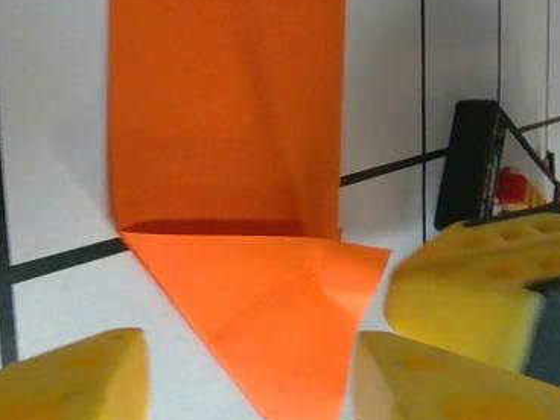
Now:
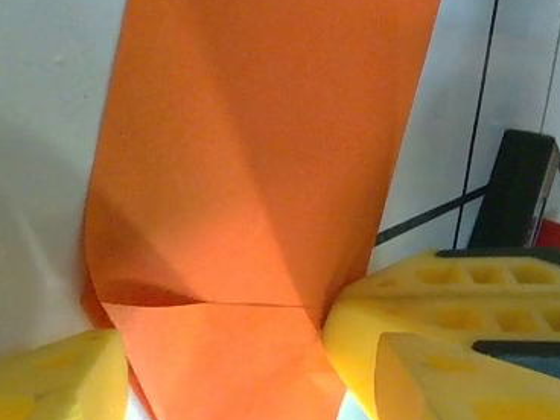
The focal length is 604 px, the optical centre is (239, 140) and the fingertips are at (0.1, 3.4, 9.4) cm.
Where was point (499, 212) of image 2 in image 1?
[459, 166]
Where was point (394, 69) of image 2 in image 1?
[322, 56]
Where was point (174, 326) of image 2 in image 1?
[191, 249]
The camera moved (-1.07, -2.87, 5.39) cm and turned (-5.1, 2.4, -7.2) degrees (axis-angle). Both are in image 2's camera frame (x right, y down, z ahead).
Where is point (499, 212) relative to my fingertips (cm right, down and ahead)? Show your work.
Same point in image 1: (459, 166)
Lens distortion: small
Without the rotation = (459, 166) rotated by (5.1, -2.4, 7.2) degrees = (429, 138)
Shift in y = 138 - 212 = -74 px
Pixels from centre = 138 - 140 = -2 px
Depth = (focal length * move down - pixels from centre * move ahead) / shift = (604 * (-2.87) - (-2) * 5.39) / (-74) = (-1733.48 - (-10.78)) / (-74) = -1722.7 / (-74) = 23.3 cm
Right of the camera = (x - centre x) * depth / focal length = (499 - 239) * 23.3 / 604 = 10.0 cm
Down from the camera = (y - centre y) * depth / focal length = (212 - 140) * 23.3 / 604 = 2.8 cm
From the fingertips = (right, down, depth) - fingertips = (10.0, 2.8, 23.3) - (0.1, 3.4, 9.4) = (9.9, -0.6, 13.9) cm
Between the fingers? no
